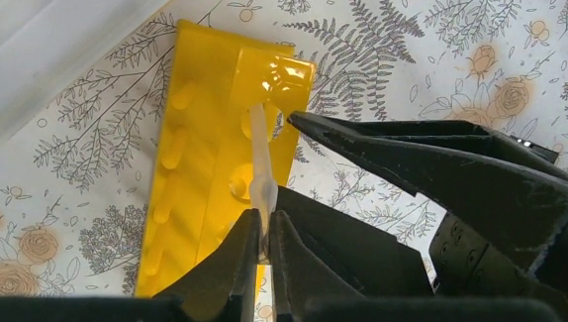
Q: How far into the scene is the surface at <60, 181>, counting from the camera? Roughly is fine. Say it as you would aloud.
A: Two hundred ninety-seven millimetres
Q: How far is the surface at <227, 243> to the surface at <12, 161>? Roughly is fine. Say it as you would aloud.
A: Two hundred fifty-three millimetres
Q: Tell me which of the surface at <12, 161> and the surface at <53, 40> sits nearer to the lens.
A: The surface at <53, 40>
